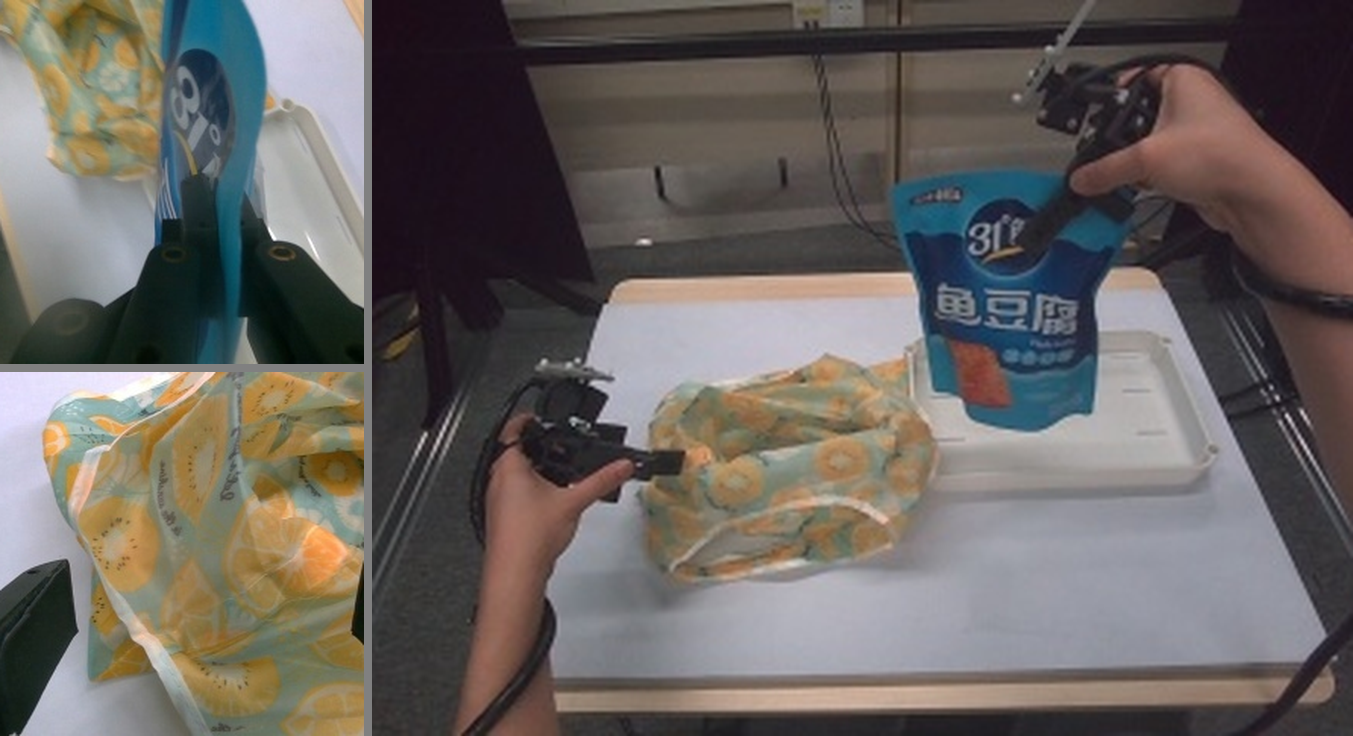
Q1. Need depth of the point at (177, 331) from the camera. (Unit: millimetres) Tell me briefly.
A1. Depth: 51 millimetres.

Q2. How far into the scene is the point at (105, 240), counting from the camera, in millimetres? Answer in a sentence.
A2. I'd say 404 millimetres.

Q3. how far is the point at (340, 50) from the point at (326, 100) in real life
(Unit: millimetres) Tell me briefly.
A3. About 68 millimetres.

